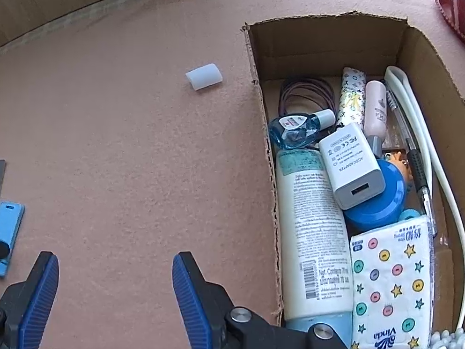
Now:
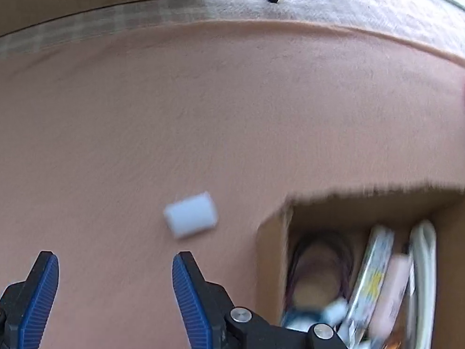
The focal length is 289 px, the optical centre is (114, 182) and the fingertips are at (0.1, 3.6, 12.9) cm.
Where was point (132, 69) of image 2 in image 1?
[160, 15]
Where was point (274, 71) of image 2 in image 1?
[258, 3]
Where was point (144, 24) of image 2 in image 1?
out of view
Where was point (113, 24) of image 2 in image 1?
out of view
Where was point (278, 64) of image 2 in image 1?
out of view
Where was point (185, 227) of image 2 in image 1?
[202, 83]
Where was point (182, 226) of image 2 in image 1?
[200, 82]
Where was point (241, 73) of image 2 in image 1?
[234, 7]
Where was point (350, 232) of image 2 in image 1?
[326, 76]
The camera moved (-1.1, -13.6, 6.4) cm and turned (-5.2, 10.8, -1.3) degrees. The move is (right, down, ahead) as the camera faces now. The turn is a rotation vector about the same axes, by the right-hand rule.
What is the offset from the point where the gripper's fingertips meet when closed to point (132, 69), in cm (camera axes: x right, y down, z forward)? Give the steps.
In image 1: (160, 15)
Lens distortion: too large to triangulate
Estimated depth ≈ 23.3 cm
Right of the camera ≈ 1.5 cm
Down from the camera ≈ -9.6 cm
Offset = (right, down, depth) − fingertips = (1.5, -9.6, 23.3) − (0.1, 3.6, 12.9) = (1.4, -13.2, 10.4) cm
Between the fingers? no
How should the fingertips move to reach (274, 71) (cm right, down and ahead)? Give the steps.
In image 1: (258, 3)
Lens distortion: too large to triangulate
Estimated depth ≈ 19.9 cm
Right of the camera ≈ 13.2 cm
Down from the camera ≈ -9.1 cm
Offset = (right, down, depth) − fingertips = (13.2, -9.1, 19.9) − (0.1, 3.6, 12.9) = (13.1, -12.7, 7.0) cm
Between the fingers? no
